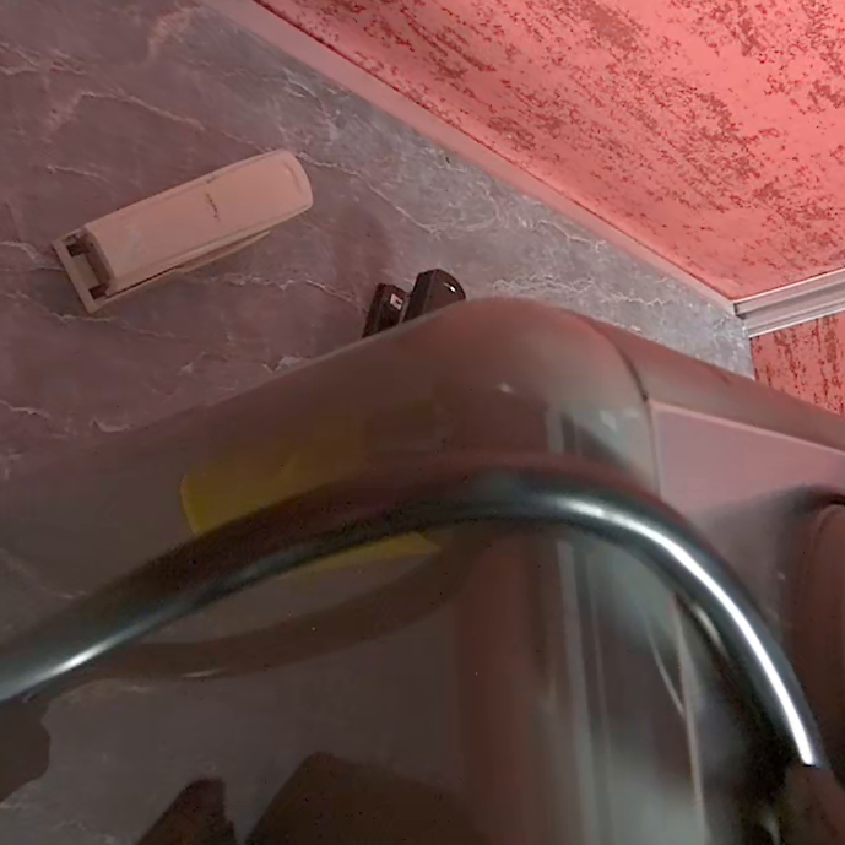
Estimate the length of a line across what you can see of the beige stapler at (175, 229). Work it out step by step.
Actual size ≈ 10.6 cm
Edge pixels: (68, 278), (305, 171)
Apparent size = √((305 − 68)² + (278 − 171)²) = 260 px
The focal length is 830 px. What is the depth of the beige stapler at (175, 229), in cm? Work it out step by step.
Distance from the camera = focal length × actual size / apparent size = 830 × 10.6 / 260 = 33.8 cm
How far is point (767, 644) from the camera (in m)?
0.09
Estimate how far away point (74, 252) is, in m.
0.32
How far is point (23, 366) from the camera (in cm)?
30.7
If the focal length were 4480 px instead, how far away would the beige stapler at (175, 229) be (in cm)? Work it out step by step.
Distance from the camera = focal length × actual size / apparent size = 4480 × 10.6 / 260 = 182.6 cm
